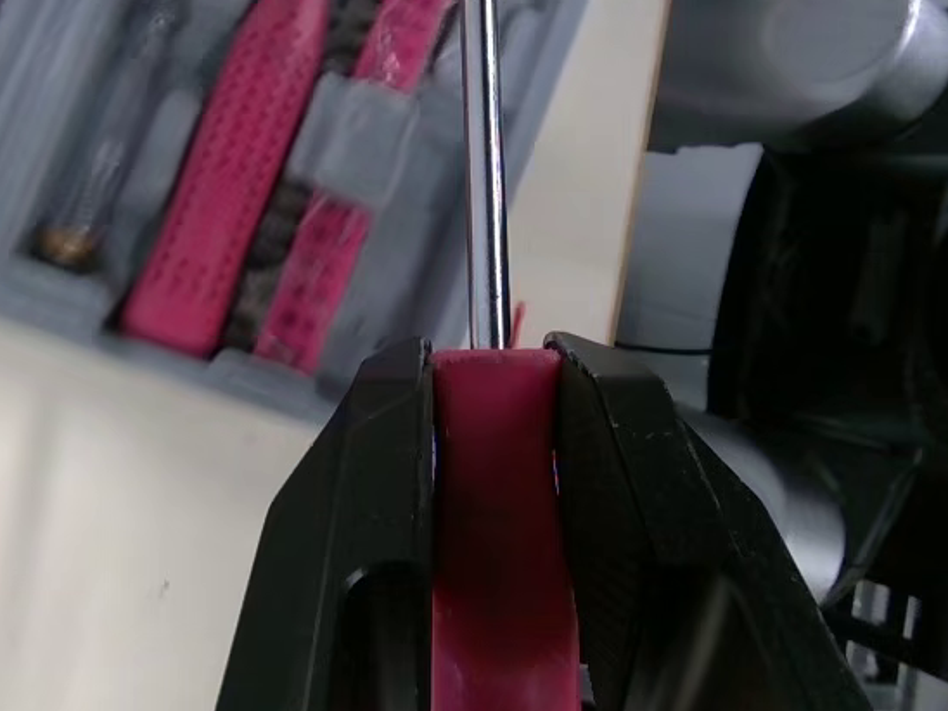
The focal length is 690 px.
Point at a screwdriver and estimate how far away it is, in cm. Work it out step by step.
Pixel: (179, 300)
Opposite edges: (207, 101), (295, 134)
Size in pixels = sqrt((295 - 207)**2 + (134 - 101)**2) = 94 px
Real size ~ 2.4 cm
Distance = focal length * real size / size in pixels = 690 * 2.4 / 94 = 17.6 cm
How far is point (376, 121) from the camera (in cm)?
18.3
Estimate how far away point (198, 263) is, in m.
0.169
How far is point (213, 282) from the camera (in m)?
0.169
